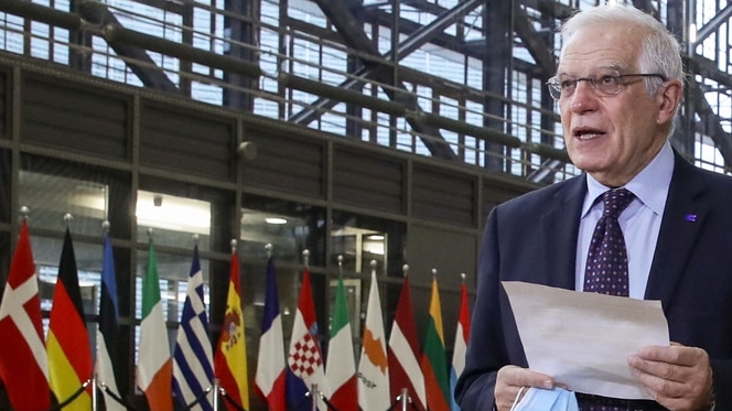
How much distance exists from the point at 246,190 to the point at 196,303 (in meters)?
1.58

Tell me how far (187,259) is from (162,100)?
4.16 ft

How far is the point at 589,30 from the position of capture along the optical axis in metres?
2.43

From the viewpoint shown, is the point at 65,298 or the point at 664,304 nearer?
the point at 664,304

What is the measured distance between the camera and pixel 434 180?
1454 cm

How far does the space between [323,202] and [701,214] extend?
423 inches

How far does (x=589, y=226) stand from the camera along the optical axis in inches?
95.5

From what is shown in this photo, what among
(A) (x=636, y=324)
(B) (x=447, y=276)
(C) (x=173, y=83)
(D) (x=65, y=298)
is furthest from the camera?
(B) (x=447, y=276)

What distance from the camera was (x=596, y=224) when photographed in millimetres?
2401

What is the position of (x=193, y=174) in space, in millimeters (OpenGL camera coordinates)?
(-1386, 248, -11837)

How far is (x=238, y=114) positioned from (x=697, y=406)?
1027 centimetres

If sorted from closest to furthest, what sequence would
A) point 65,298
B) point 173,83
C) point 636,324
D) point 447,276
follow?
point 636,324
point 65,298
point 173,83
point 447,276

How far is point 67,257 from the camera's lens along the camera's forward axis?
33.4 ft

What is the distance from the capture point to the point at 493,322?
8.13ft

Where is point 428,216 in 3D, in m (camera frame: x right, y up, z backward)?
(0.61, -0.11, -14.38)

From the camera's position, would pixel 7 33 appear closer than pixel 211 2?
Yes

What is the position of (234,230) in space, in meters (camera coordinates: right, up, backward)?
(-1.08, -0.21, -12.11)

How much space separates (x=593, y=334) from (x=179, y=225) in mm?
9705

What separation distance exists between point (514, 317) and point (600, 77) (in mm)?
415

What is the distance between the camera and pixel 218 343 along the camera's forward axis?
11.4 m

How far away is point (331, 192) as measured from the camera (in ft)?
43.1

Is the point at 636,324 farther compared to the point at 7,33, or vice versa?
the point at 7,33

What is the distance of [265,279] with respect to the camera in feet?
40.2
